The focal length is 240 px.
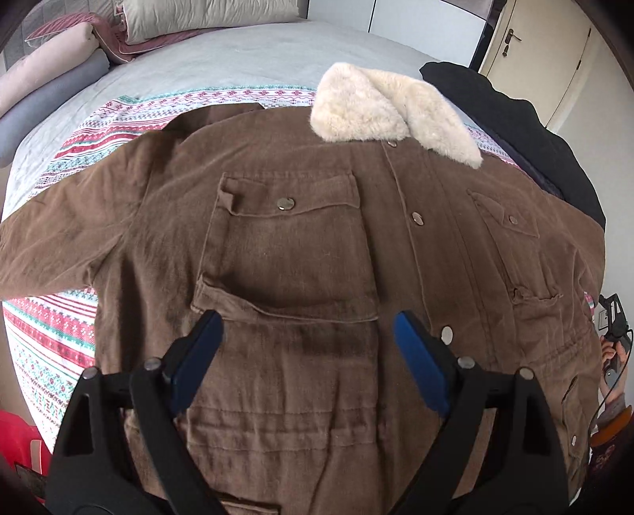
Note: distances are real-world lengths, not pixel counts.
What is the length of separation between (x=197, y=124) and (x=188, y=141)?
4.2 centimetres

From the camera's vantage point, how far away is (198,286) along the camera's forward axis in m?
0.152

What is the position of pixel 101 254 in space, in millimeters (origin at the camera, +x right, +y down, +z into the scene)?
(-166, 2, 144)

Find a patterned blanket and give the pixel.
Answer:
(52, 329)

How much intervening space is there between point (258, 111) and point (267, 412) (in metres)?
0.298

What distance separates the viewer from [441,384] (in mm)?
62

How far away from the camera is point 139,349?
5.01 inches

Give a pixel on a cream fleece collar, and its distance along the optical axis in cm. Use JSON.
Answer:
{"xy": [380, 106], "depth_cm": 23.9}

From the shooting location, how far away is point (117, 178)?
0.607 ft

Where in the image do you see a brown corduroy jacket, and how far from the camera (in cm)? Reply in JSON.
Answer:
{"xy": [300, 246], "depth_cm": 17.2}

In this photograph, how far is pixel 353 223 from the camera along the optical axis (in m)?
0.179

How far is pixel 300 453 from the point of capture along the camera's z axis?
105mm

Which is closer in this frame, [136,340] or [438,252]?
[136,340]

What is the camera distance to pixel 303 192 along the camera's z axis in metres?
0.200

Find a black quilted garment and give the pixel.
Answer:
(534, 131)

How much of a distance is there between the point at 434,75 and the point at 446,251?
499 mm

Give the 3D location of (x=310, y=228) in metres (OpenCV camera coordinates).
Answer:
(0.001, -0.017, 0.179)

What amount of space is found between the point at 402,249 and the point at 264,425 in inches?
6.06

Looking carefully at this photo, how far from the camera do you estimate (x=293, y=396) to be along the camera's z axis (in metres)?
0.123

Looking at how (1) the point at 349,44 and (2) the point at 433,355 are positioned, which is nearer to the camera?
(2) the point at 433,355
